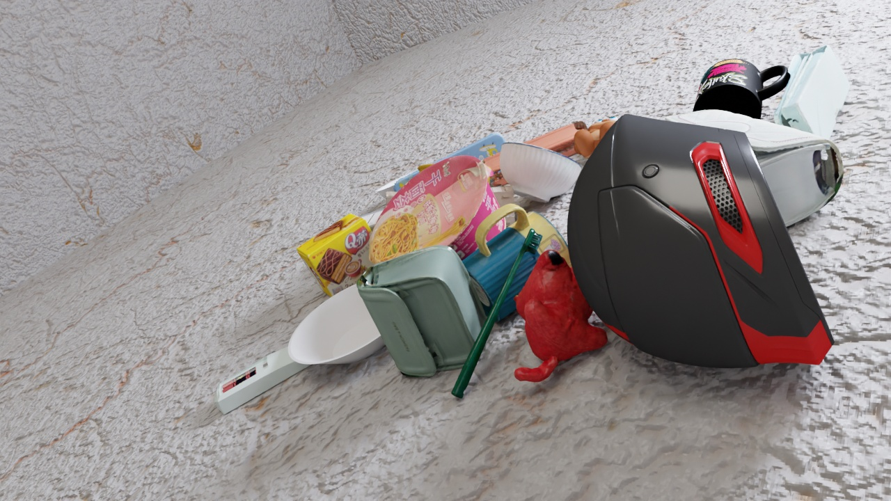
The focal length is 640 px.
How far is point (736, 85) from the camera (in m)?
0.803
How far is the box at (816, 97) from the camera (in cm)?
76.1
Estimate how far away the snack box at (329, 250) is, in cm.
97.2
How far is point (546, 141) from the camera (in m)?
1.026
